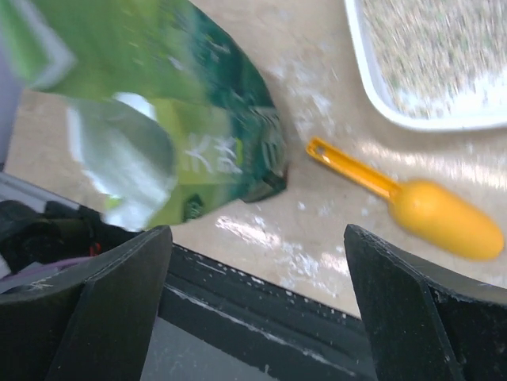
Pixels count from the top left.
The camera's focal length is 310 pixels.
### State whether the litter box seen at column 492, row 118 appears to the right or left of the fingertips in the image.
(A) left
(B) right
(B)

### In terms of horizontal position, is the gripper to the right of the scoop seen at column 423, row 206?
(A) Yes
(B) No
(B)

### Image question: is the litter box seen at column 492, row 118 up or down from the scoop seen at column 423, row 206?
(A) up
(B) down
(A)

